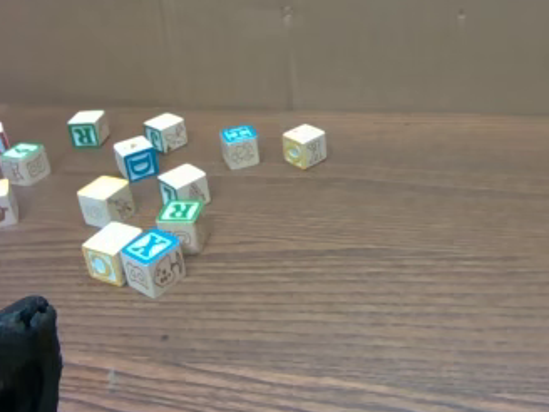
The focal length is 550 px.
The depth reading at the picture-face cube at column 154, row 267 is 36 centimetres.
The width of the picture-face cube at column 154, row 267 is 4 centimetres.
